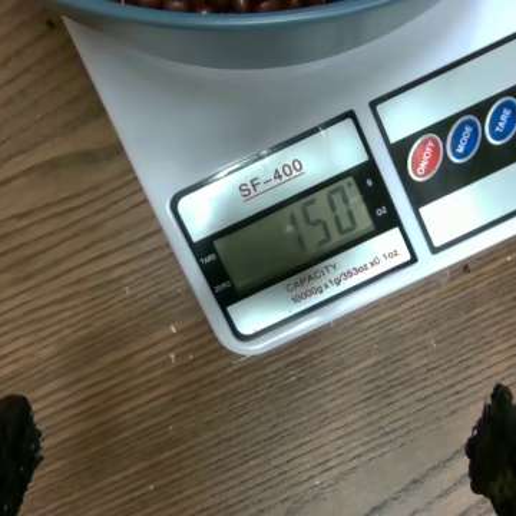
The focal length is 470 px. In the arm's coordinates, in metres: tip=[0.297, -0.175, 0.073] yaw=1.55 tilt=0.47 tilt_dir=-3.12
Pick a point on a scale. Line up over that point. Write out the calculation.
Scale: at (341, 171)
Spot straight below the gripper: (266, 357)
Error right in the picture: about 0.024 m
Error up in the picture: about 0.065 m
Picture right, in the arm's axes = (cos(yaw), sin(yaw)) = (cos(1.55), sin(1.55)) = (0.021, 1.000)
Picture up, in the arm's axes = (-sin(yaw), cos(yaw)) = (-1.000, 0.021)
Move = error right * picture right + error up * picture up = 0.024 * (0.021, 1.000) + 0.065 * (-1.000, 0.021) = (-0.064, 0.025) m
Goal = tip + move = (0.297, -0.175) + (-0.064, 0.025) = (0.233, -0.150) m
Distance to move = sqrt((-0.064)^2 + 0.025^2) = 0.069 m
Lined up before the move (within 0.02 m)? 0.069 >= 0.02, so no
